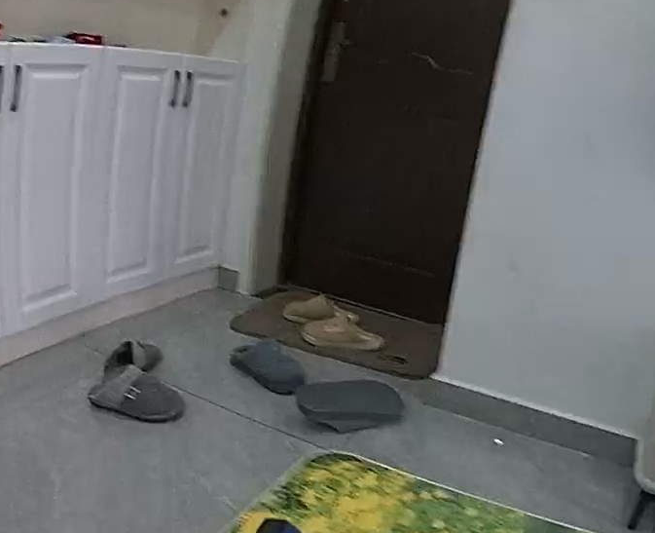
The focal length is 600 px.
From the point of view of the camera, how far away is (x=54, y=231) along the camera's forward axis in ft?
5.73

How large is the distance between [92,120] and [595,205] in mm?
1505

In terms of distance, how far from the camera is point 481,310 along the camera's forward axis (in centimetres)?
158.8

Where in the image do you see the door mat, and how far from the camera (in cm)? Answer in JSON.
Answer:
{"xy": [403, 350], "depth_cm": 205.4}

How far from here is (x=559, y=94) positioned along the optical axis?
138.7 centimetres

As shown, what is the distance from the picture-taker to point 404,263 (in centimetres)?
236.9

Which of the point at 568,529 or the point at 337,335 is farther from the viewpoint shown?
the point at 337,335

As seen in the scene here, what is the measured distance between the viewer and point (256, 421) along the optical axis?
60.66 inches

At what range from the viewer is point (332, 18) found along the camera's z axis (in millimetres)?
2406

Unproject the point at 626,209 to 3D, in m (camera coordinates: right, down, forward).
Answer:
(0.719, -0.157, 1.334)

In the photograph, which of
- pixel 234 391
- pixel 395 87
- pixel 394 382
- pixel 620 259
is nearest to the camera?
pixel 620 259

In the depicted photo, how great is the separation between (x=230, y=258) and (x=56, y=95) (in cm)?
110.6

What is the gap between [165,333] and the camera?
2037 millimetres

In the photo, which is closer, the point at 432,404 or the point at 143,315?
the point at 432,404

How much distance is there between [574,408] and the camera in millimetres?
1484

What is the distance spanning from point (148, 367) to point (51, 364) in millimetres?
331

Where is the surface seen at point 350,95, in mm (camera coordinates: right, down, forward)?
(68, -700, 2406)

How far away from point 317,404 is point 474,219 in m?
0.64
